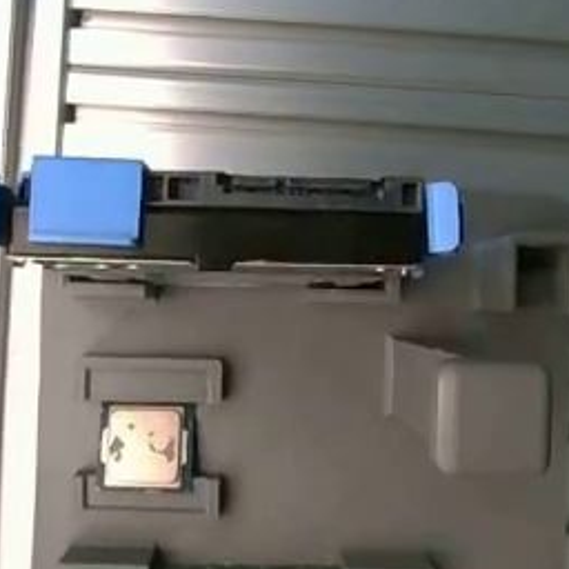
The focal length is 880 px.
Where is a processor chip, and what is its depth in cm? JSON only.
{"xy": [141, 436], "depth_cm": 35.1}
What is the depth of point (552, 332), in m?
0.365
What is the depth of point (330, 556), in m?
0.362
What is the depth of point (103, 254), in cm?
21.1
